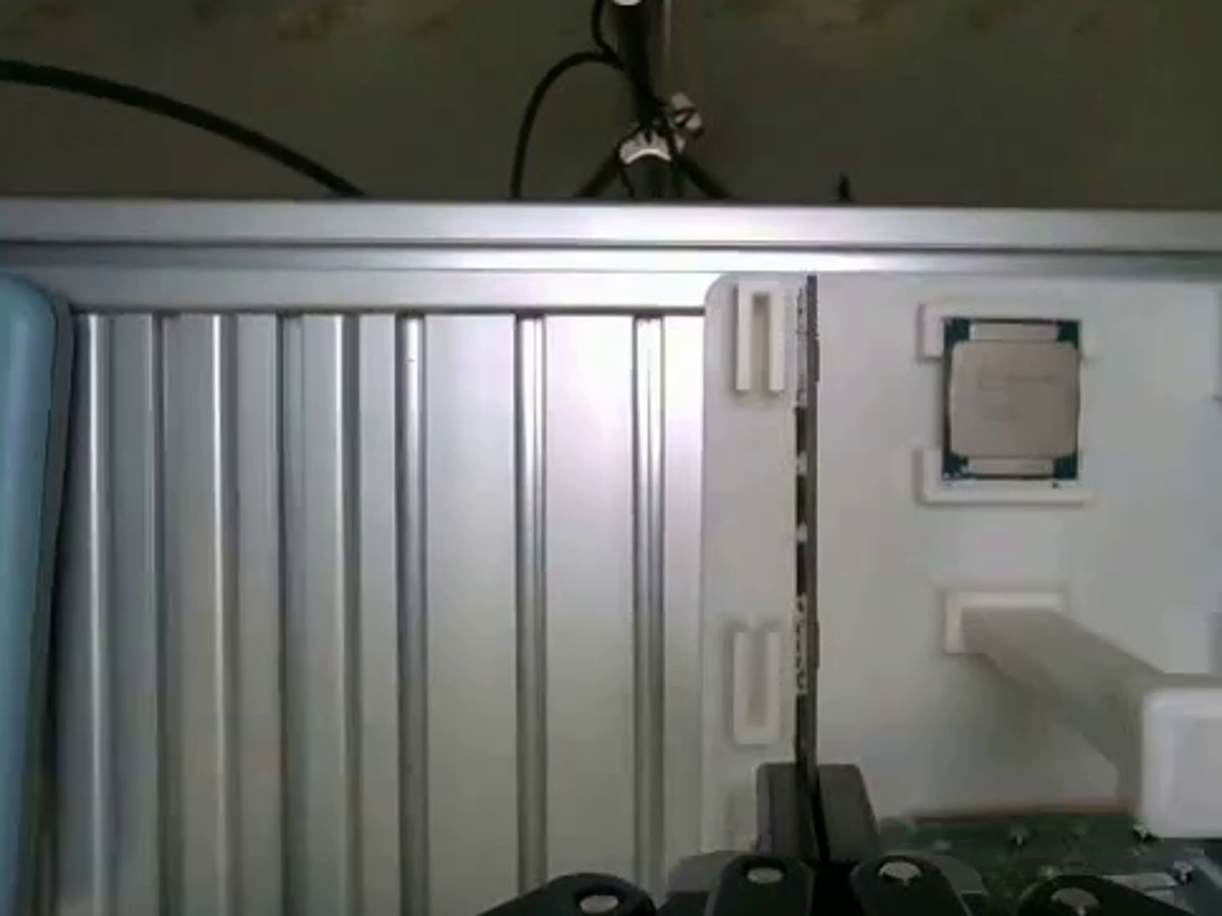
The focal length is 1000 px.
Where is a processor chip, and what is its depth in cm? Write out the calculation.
Location: (1010, 370)
Endpoints: (1012, 322), (1012, 479)
Span in the image = 479 - 322 = 157 px
Physical span ~ 5.1 cm
Depth = focal length * physical span / span in the image = 1000 * 5.1 / 157 = 32.5 cm
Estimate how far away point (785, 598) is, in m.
0.33
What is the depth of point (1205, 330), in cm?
33.6
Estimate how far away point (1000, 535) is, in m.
0.33
